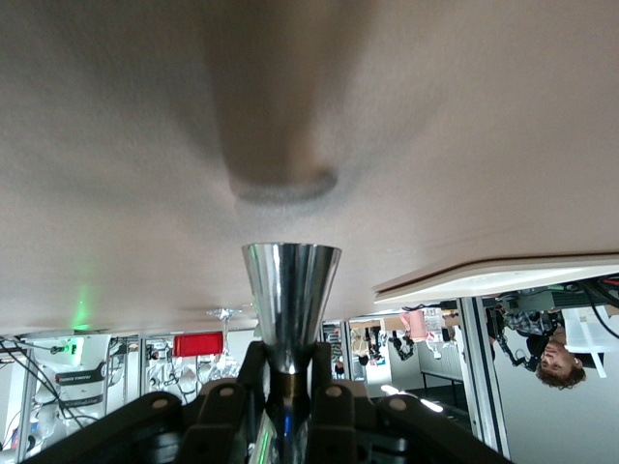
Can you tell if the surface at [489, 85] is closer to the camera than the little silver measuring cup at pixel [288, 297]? Yes
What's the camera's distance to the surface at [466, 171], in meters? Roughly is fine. 0.14
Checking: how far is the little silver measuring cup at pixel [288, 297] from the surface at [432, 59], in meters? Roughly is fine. 0.09
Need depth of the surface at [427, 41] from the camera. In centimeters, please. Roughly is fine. 8
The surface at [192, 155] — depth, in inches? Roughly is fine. 4
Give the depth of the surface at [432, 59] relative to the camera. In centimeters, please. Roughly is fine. 8
